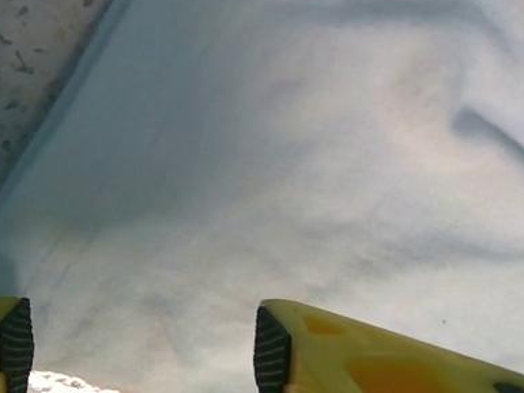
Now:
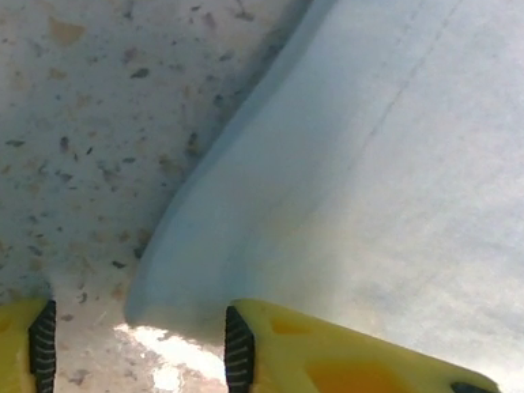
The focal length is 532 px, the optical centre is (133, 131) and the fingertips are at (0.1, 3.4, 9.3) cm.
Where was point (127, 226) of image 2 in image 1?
out of view
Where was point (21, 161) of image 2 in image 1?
out of view
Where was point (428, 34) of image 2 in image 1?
[178, 82]
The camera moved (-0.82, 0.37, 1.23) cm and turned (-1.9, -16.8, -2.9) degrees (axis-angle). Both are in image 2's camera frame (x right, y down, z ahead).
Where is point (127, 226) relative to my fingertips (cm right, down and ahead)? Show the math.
Same point in image 1: out of view, so can't triangulate
Depth by eye ≈ 9.0 cm
Right of the camera = (x - centre x) · depth / focal length = (127 - 133) · 9.0 / 532 = -0.1 cm
Down from the camera = (y - centre y) · depth / focal length = (226 - 131) · 9.0 / 532 = 1.6 cm
From the fingertips = (right, down, depth) - fingertips = (-0.1, 1.6, 9.0) - (0.1, 3.4, 9.3) = (-0.2, -1.8, -0.3) cm
Would closing now pinch that exact spot? maybe
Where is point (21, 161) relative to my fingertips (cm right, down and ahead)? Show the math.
Same point in image 1: out of view, so can't triangulate
Depth by eye ≈ 8.6 cm
Right of the camera = (x - centre x) · depth / focal length = (21 - 133) · 8.6 / 532 = -1.8 cm
Down from the camera = (y - centre y) · depth / focal length = (161 - 131) · 8.6 / 532 = 0.5 cm
From the fingertips = (right, down, depth) - fingertips = (-1.8, 0.5, 8.6) - (0.1, 3.4, 9.3) = (-1.9, -2.9, -0.7) cm
Would closing now pinch that exact spot? no
